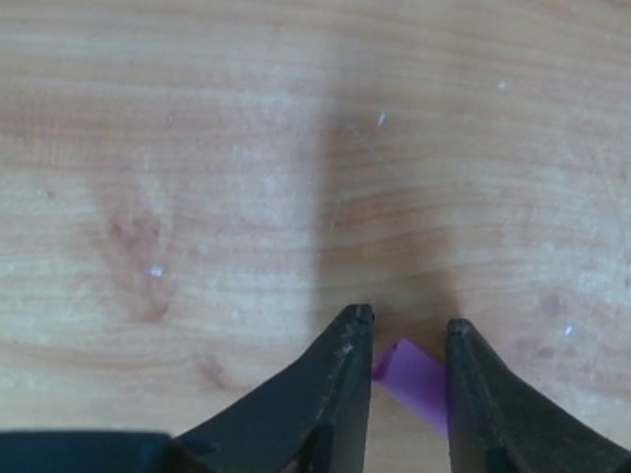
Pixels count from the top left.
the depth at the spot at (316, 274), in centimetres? 15.0 cm
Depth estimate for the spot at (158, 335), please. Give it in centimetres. 15.8 cm
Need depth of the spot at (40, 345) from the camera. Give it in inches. 6.4 in
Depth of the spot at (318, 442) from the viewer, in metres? 0.080 m
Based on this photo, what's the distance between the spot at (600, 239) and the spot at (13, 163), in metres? 0.126 m
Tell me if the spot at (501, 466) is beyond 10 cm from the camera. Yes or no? No
